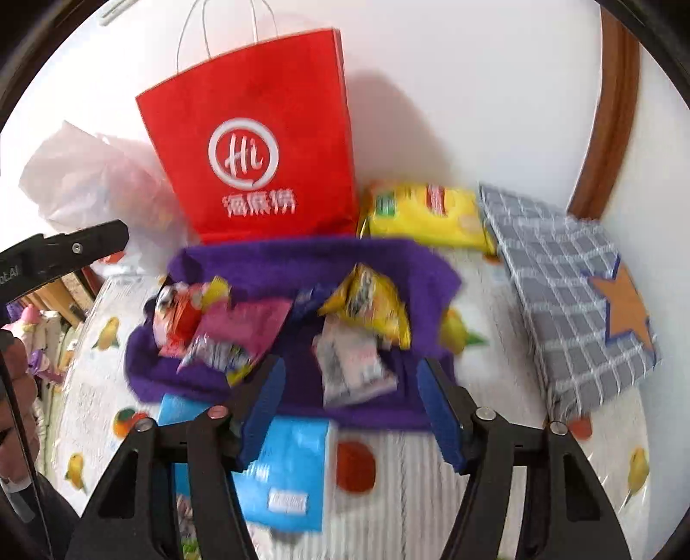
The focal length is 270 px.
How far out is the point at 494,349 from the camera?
246 mm

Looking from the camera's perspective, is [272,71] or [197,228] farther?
[197,228]

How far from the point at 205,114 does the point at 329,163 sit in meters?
0.145

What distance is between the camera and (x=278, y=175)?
257 millimetres

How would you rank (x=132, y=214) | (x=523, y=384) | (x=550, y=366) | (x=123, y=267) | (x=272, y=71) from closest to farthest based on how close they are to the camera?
(x=272, y=71)
(x=550, y=366)
(x=523, y=384)
(x=132, y=214)
(x=123, y=267)

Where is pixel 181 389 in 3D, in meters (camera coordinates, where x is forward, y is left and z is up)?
(0.220, 0.173, -0.099)

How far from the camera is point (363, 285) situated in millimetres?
215

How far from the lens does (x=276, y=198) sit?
27.9 centimetres

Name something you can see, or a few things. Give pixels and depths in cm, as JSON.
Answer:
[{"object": "blue box", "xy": [285, 470], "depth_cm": 14.5}, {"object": "purple cloth", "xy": [302, 262], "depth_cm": 33.2}, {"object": "grey checked cushion", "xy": [565, 292], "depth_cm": 25.8}, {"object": "yellow crumpled packet", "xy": [371, 301], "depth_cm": 22.0}, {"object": "white sachet", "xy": [352, 362], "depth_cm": 22.5}, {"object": "full yellow chip bag", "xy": [427, 213], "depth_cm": 32.7}]

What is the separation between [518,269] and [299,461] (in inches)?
10.98

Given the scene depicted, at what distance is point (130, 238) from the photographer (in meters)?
0.273

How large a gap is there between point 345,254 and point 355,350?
0.132 meters

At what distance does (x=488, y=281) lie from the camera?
0.301m

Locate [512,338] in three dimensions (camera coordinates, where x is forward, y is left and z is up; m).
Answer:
(0.252, -0.179, -0.050)

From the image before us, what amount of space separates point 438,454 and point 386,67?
1.467ft

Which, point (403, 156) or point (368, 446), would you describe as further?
point (403, 156)

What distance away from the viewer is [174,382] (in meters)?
0.239

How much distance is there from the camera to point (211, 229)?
323 mm
